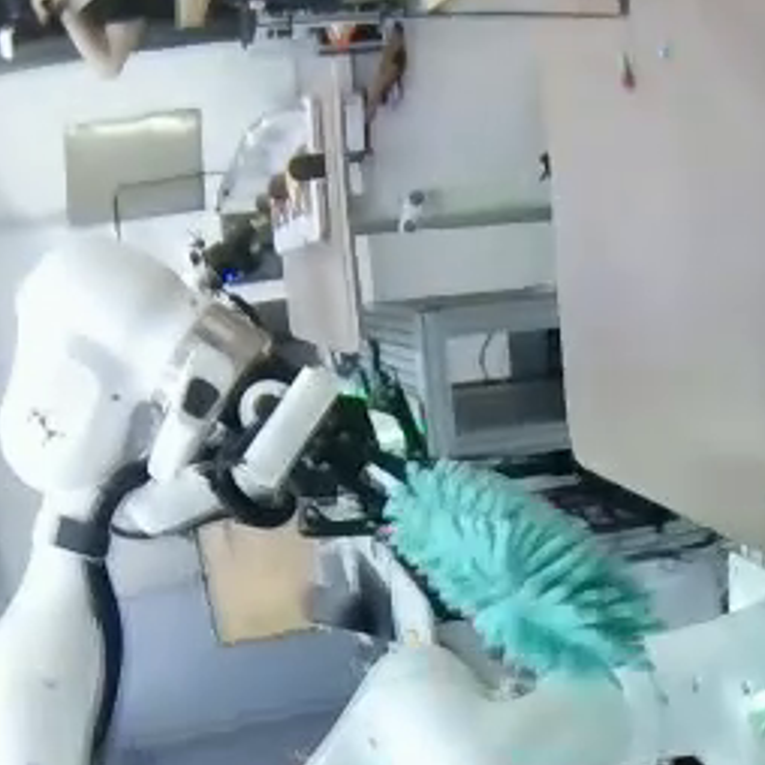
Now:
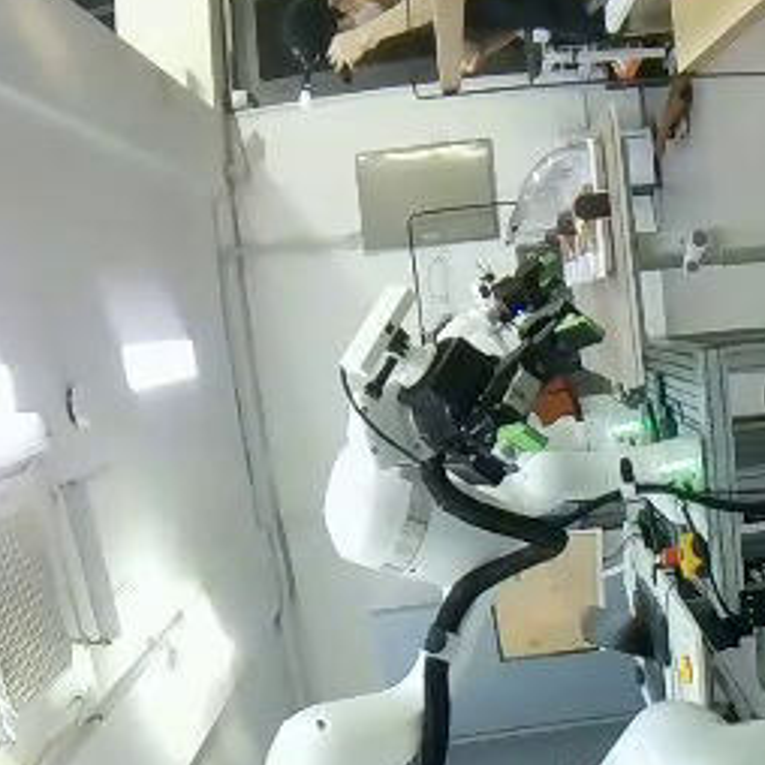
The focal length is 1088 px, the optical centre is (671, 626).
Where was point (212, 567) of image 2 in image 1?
out of view
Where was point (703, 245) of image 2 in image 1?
[420, 205]
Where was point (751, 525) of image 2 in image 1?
hidden
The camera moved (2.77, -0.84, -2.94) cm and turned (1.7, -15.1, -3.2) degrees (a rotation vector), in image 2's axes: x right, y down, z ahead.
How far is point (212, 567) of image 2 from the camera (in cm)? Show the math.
In image 1: out of view, so can't triangulate
Estimated depth ≈ 476.4 cm
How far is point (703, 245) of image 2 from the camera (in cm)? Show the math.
In image 1: (420, 205)
Lens distortion: too large to triangulate
Estimated depth ≈ 220.7 cm
